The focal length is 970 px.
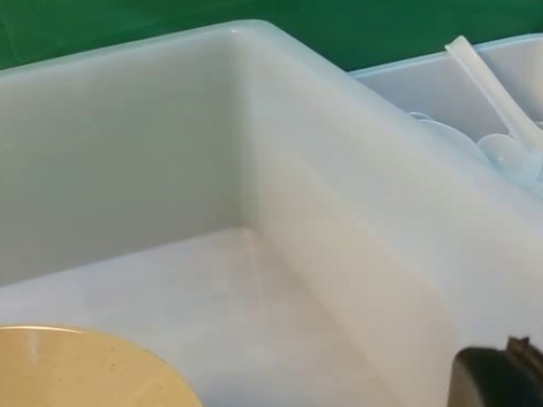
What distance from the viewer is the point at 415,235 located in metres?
0.476

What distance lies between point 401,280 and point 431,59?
292 millimetres

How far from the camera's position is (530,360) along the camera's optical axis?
115mm

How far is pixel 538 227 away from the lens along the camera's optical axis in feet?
1.290

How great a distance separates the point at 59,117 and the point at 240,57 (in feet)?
0.425

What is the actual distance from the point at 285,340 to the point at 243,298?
0.180ft

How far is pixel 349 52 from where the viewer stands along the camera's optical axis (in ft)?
2.450

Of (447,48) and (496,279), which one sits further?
(447,48)

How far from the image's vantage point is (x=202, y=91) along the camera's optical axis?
0.667 meters

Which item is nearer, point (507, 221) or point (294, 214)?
point (507, 221)

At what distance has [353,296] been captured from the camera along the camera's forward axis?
0.558 m

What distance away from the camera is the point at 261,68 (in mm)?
640

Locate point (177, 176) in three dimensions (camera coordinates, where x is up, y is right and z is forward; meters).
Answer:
(0.019, -0.066, 0.681)

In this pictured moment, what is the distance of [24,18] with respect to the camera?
0.675 m

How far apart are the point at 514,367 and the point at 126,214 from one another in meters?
0.581

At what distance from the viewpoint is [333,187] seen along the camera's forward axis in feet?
1.839

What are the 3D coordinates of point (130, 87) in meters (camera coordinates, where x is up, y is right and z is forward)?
(0.078, -0.095, 0.651)

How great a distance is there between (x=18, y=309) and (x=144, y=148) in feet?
0.453

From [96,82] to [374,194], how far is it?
0.741 ft

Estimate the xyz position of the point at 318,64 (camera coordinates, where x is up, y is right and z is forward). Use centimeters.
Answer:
(8.5, 2.9, 59.7)

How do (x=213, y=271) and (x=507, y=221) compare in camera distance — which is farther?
(x=213, y=271)
